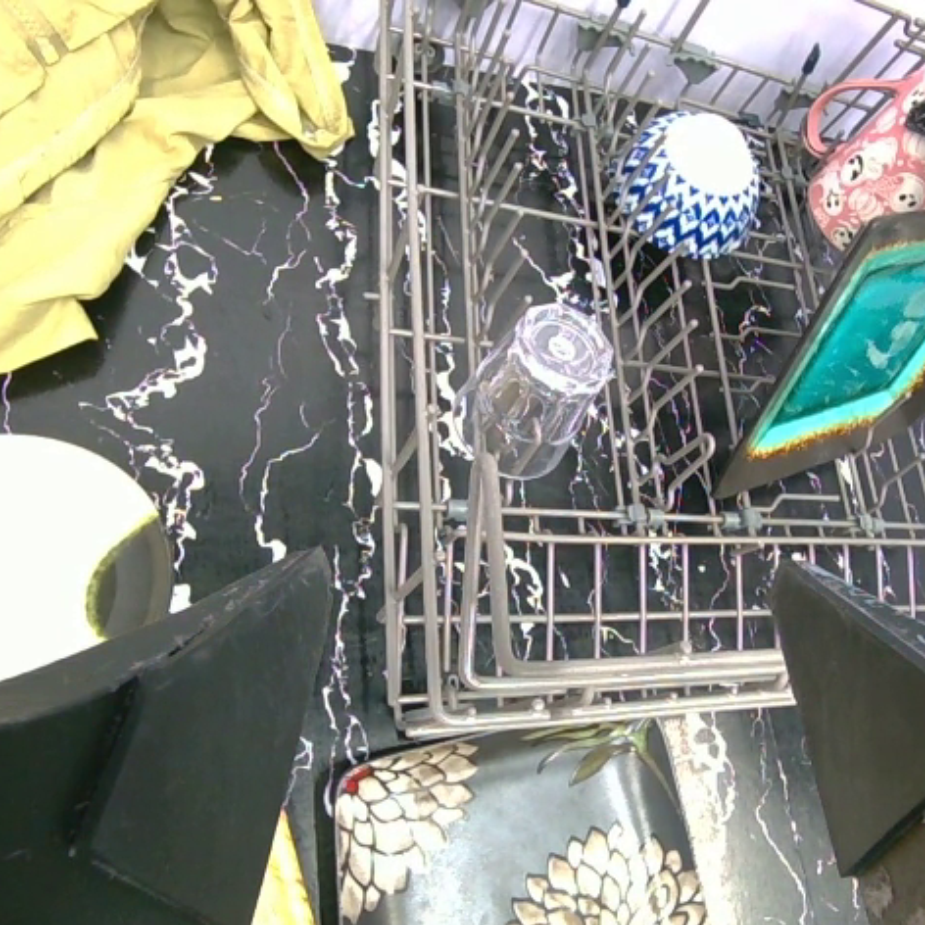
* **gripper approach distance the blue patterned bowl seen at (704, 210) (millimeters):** 406
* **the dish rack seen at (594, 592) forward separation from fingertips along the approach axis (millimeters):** 179
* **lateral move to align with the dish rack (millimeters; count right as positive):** 19
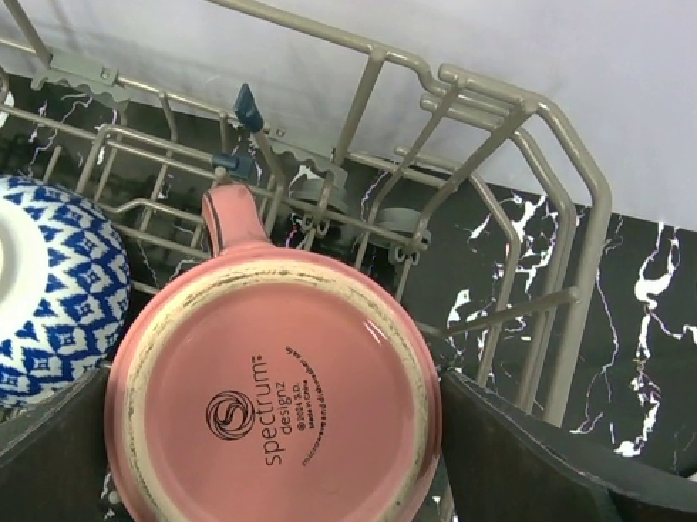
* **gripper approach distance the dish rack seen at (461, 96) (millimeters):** 97
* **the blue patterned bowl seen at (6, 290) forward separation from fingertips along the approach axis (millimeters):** 74
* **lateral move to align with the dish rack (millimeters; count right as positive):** 64
